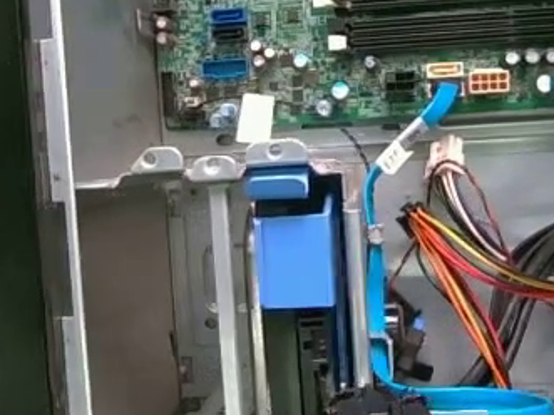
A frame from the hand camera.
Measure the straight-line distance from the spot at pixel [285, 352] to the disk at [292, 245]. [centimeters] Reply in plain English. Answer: The actual distance between the spot at pixel [285, 352] and the disk at [292, 245] is close to 3 centimeters.
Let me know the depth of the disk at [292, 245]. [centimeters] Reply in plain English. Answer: The camera sees the disk at [292, 245] at a depth of 19 centimeters.
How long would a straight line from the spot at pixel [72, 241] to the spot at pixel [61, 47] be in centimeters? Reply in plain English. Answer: The real-world distance between the spot at pixel [72, 241] and the spot at pixel [61, 47] is approximately 5 centimeters.
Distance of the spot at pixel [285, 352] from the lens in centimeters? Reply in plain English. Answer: The distance from the camera to the spot at pixel [285, 352] comes out to 20 centimeters.
